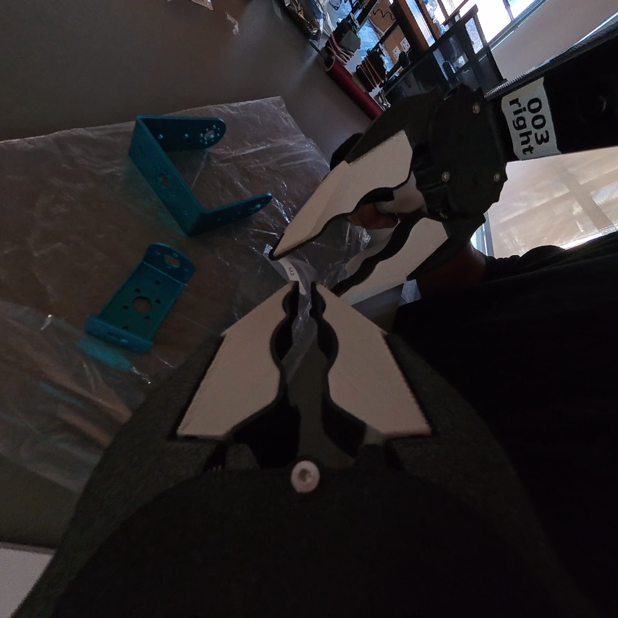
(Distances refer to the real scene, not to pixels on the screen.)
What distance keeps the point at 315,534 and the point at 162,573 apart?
0.024 m

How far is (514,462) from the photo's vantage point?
0.590 feet

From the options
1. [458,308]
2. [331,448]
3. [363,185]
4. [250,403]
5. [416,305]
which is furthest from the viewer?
[416,305]

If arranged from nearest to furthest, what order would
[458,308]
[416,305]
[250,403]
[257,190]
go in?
[250,403]
[257,190]
[458,308]
[416,305]

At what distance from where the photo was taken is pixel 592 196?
210.2 cm

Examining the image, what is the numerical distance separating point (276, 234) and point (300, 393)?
4.74 inches

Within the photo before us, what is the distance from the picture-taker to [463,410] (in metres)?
0.069

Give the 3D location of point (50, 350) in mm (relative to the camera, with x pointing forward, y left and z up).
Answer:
(101, 100, -16)

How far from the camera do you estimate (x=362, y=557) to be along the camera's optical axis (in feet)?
0.137

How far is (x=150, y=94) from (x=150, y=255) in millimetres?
122

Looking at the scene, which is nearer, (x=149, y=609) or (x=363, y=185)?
(x=149, y=609)

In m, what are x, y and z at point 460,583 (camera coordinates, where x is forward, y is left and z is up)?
(0.039, -0.023, -0.042)

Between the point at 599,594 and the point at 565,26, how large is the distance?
6.467 m

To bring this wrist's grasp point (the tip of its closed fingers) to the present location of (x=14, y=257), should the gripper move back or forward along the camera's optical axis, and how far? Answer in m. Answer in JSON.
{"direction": "back", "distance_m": 0.051}

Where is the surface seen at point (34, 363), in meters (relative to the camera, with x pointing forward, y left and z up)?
(0.097, 0.103, -0.020)

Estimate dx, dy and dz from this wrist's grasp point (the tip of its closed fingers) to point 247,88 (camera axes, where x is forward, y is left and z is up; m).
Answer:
(0.082, 0.056, 0.185)

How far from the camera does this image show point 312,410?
0.176m

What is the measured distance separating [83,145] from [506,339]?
32.6 centimetres

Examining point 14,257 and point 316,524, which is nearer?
point 316,524

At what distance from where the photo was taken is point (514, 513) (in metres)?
0.050

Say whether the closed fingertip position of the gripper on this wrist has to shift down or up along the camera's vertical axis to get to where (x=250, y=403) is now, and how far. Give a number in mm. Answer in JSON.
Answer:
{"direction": "down", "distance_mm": 40}

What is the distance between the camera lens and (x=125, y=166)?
141mm

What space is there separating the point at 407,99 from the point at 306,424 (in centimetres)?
20.0

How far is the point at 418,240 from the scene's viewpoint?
163 millimetres

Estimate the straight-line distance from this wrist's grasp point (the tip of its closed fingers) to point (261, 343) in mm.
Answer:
69

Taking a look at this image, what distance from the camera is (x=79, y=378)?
10.4cm
